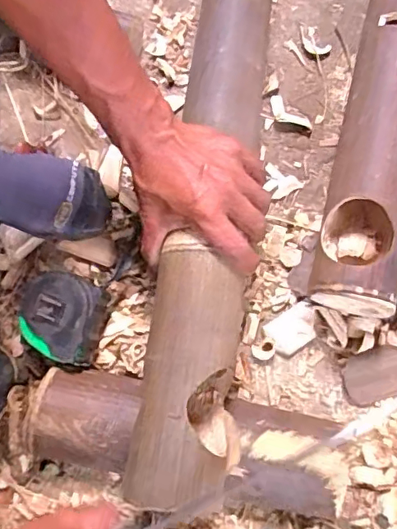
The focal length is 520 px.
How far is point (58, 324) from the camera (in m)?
0.482
